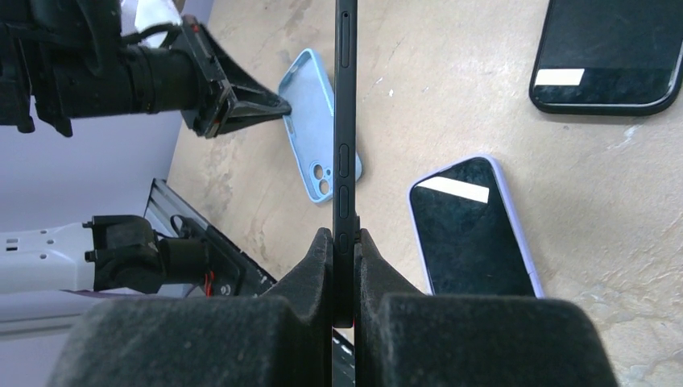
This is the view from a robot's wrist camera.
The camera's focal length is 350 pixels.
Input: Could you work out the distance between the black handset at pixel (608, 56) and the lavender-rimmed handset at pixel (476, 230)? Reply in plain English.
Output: The distance from the black handset at pixel (608, 56) to the lavender-rimmed handset at pixel (476, 230) is 129 millimetres.
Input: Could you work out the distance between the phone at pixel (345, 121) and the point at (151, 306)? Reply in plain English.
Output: The distance from the phone at pixel (345, 121) to the point at (151, 306) is 95 millimetres.
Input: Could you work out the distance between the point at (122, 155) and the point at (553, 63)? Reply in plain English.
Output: The distance from the point at (122, 155) to the point at (553, 63) is 692 millimetres.
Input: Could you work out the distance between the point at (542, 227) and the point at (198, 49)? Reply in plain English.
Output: The distance from the point at (542, 227) to the point at (198, 49) is 314 millimetres.
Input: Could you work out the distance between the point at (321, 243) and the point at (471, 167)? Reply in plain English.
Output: The distance from the point at (321, 243) to the point at (471, 167) is 169 millimetres.
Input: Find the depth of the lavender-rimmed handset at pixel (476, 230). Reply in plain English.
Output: Relative to the camera, the lavender-rimmed handset at pixel (476, 230) sits at a depth of 245 millimetres.
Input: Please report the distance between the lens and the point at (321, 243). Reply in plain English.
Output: The range from the camera to the point at (321, 243) is 120 millimetres.
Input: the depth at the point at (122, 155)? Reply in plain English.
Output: From the lens, the point at (122, 155) is about 642 millimetres away.
